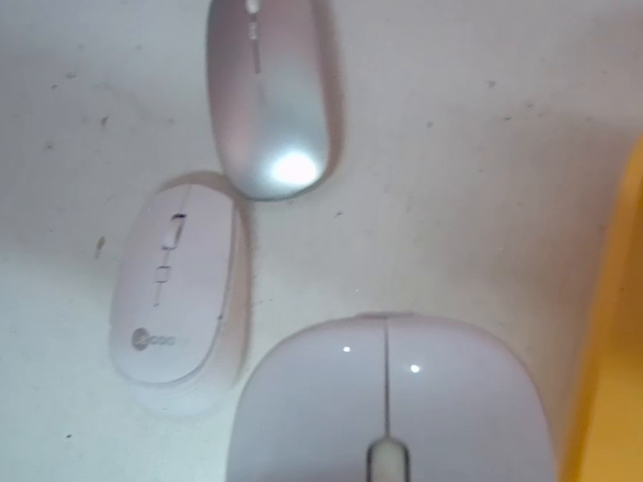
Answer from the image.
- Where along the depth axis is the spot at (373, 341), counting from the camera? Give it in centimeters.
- Roughly 8.7 cm.
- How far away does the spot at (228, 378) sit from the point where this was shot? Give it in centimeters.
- Roughly 23.8 cm.
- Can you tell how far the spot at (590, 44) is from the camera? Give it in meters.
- Roughly 0.210 m.
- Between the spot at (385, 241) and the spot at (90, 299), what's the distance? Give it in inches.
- Roughly 6.2 in.
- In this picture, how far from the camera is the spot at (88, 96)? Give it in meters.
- Roughly 0.295 m.
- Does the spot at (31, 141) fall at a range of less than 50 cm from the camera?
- Yes.
